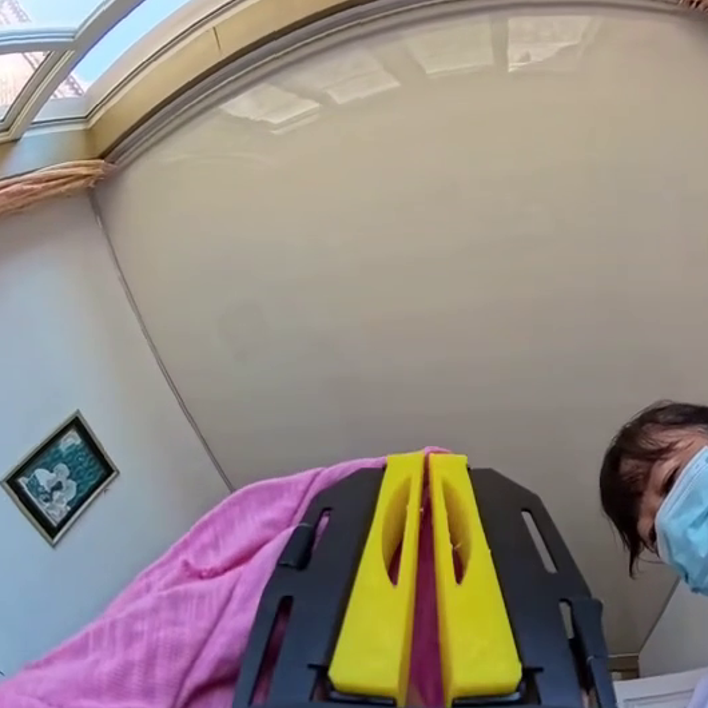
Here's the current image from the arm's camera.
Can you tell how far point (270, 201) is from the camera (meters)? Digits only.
2.154
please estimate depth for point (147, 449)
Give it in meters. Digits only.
2.801
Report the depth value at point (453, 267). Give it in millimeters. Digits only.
1944
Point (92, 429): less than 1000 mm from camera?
No
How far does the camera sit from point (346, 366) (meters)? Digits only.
2.457
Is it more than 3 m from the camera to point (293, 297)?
No
